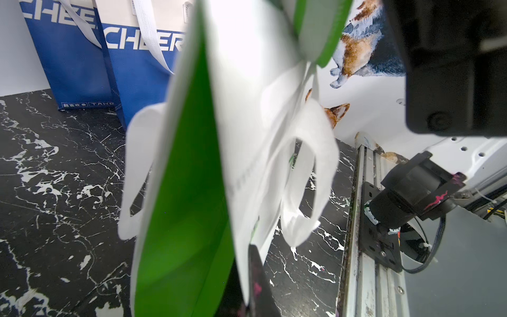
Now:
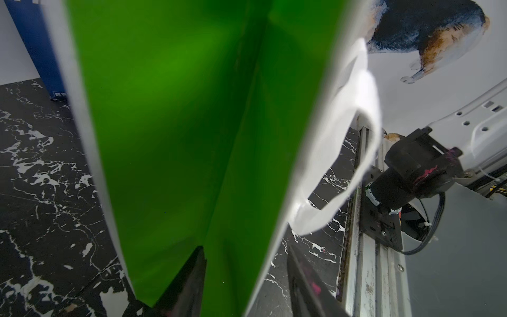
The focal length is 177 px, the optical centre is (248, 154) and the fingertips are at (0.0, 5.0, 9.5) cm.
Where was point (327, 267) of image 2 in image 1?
[326, 288]
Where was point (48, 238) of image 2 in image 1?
[47, 249]
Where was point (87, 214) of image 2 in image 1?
[87, 225]
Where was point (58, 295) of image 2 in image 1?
[52, 309]
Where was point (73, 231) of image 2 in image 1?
[72, 243]
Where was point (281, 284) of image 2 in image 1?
[280, 305]
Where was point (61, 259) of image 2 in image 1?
[58, 271]
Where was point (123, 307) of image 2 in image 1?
out of view
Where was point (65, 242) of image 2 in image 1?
[63, 254]
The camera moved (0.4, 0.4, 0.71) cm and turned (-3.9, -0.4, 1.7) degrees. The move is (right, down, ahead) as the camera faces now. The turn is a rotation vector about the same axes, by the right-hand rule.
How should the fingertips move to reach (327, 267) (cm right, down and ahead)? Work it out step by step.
In image 1: (326, 288)
Lens distortion: small
Corrected for the turn = (326, 288) rotated by (3.9, 0.4, -1.7) degrees = (327, 268)
Disparity in y = 268 - 267 = 1 px, too small to triangulate
Depth: about 26.4 cm
Right of the camera: about 11.8 cm
Down from the camera: about 15.9 cm
From the fingertips = (right, down, depth) - fingertips = (11.8, 15.9, 26.4) - (0.0, 5.0, 9.5) = (11.8, 10.9, 16.9) cm
Would closing now pinch that exact spot? no
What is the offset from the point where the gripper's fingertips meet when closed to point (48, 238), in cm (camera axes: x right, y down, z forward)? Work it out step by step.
In image 1: (47, 249)
Lens distortion: small, but non-square pixels can throw off triangulation
Depth: about 20.9 cm
Right of the camera: about -23.6 cm
Down from the camera: about 9.4 cm
From the fingertips = (right, down, depth) - fingertips = (-23.6, 9.4, 20.9) - (0.0, 5.0, 9.5) = (-23.6, 4.4, 11.4) cm
Would closing now pinch that exact spot? no
